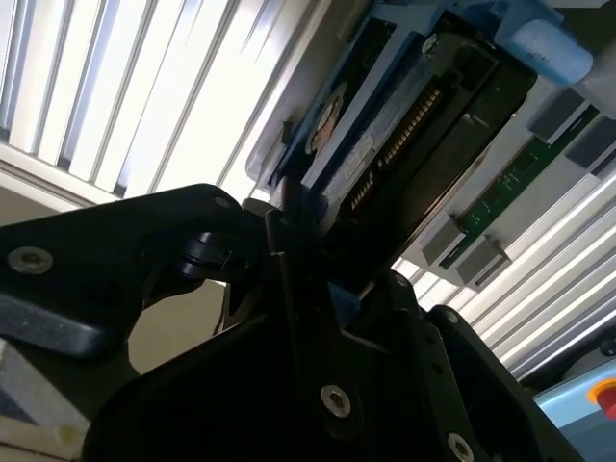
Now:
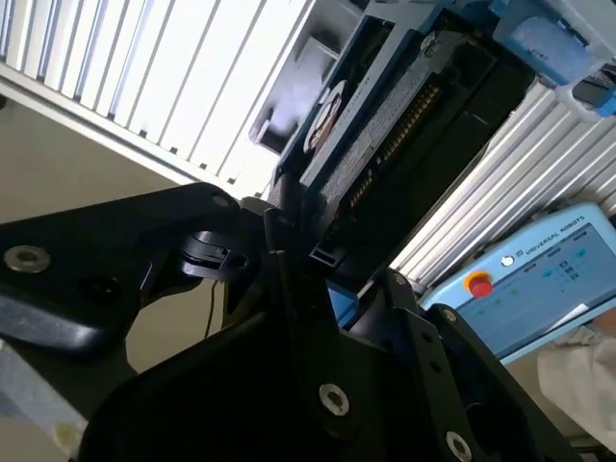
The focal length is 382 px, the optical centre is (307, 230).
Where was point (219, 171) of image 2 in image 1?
hidden
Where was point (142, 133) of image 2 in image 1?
[64, 161]
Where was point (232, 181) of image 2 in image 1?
hidden
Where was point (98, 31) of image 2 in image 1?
out of view
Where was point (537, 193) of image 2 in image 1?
out of view
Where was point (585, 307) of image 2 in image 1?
out of view
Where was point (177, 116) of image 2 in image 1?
[121, 133]
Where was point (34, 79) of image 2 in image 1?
out of view
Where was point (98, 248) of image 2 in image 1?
on the gripper
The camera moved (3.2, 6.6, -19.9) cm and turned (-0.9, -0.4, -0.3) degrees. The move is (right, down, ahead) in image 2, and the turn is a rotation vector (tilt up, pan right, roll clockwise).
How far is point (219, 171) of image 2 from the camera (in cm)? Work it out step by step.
Match in image 1: hidden, so can't triangulate
Depth by eye ≈ 49.3 cm
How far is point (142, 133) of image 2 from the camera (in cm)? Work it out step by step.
Match in image 1: (64, 161)
Lens distortion: small
With the camera's turn undone = (64, 161) rotated by (0.9, 0.4, 0.3) degrees = (67, 154)
Shift in x = 67 - 142 = -75 px
Pixels from centre = 67 - 307 = -240 px
Depth = (focal length * move right - pixels from centre * move ahead) / shift = (382 * 3.2 - (-240) * (-19.9)) / (-75) = (1222.4 - 4776) / (-75) = -3553.6 / (-75) = 47.4 cm
